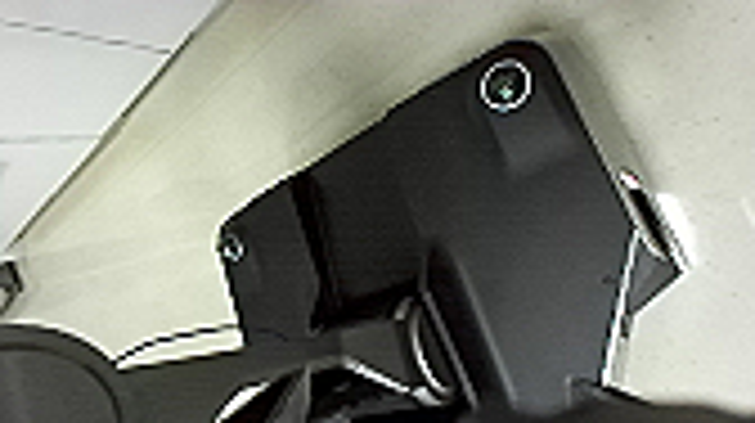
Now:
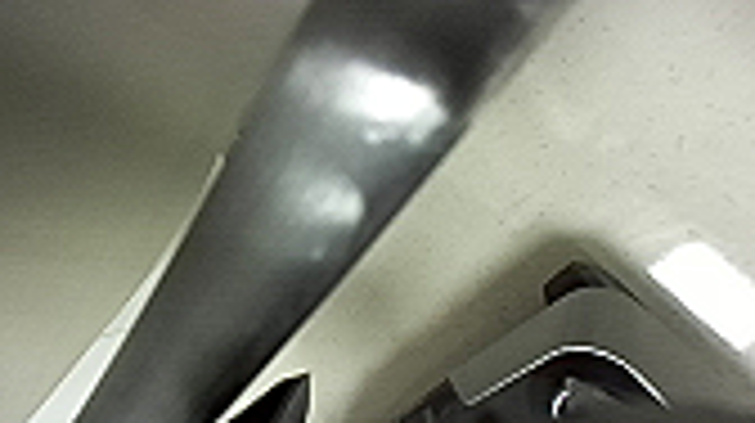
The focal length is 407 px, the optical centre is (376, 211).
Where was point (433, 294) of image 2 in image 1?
[420, 69]
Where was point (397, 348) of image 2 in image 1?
[376, 113]
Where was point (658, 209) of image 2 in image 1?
[633, 15]
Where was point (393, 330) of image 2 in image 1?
[376, 96]
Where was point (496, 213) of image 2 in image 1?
[499, 1]
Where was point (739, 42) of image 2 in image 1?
out of view
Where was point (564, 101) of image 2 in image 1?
out of view
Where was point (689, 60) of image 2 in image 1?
out of view
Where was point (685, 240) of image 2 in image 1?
[642, 47]
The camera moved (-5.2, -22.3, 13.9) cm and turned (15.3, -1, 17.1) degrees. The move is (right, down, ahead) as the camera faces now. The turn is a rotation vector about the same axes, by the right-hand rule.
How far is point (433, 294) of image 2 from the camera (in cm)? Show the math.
Same point in image 1: (420, 69)
Lens distortion: small
With the camera's turn undone = (420, 69) rotated by (-15.3, 1, -17.1) degrees = (399, 174)
Parallax in y = 174 - 294 = -120 px
Pixels from centre = 174 - 211 = -37 px
Depth = (focal length * move down - pixels from centre * move ahead) / parallax = (407 * (-22.3) - (-37) * 13.9) / (-120) = (-9076.1 - (-514.3)) / (-120) = -8561.8 / (-120) = 71.3 cm
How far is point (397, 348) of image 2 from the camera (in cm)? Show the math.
Same point in image 1: (376, 113)
Lens distortion: small
With the camera's turn undone = (376, 113) rotated by (-15.3, 1, -17.1) degrees = (371, 225)
Parallax in y = 225 - 348 = -123 px
Pixels from centre = 225 - 211 = 14 px
Depth = (focal length * move down - pixels from centre * move ahead) / parallax = (407 * (-22.3) - 14 * 13.9) / (-123) = (-9076.1 - 194.6) / (-123) = -9270.7 / (-123) = 75.4 cm
